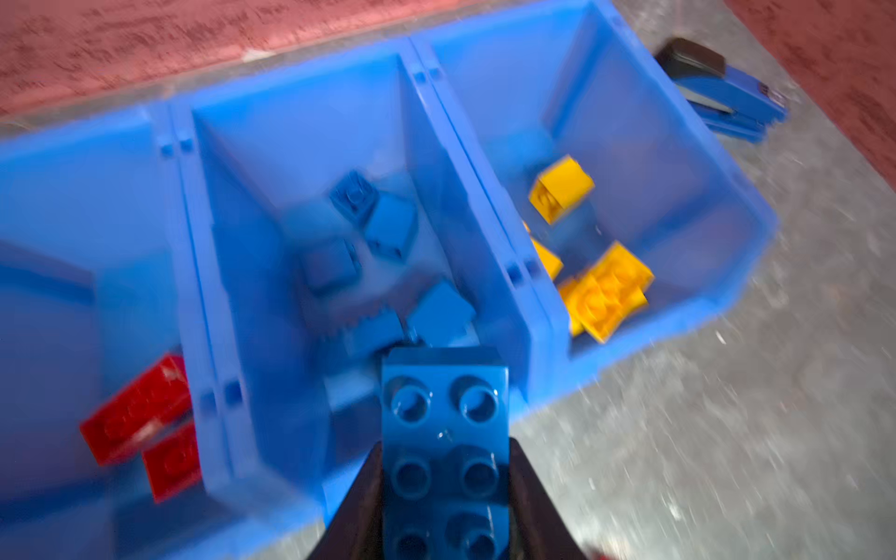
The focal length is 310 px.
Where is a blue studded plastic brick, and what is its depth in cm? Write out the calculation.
Pixel: (446, 444)
Edge pixels: (383, 454), (508, 453)
Size in pixels = sqrt((508 - 383)^2 + (454 - 453)^2) = 125 px
True size: about 3.1 cm
Distance = focal length * true size / size in pixels = 310 * 3.1 / 125 = 7.7 cm
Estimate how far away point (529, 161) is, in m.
0.316
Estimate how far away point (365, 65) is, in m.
0.205
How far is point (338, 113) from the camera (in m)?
0.224
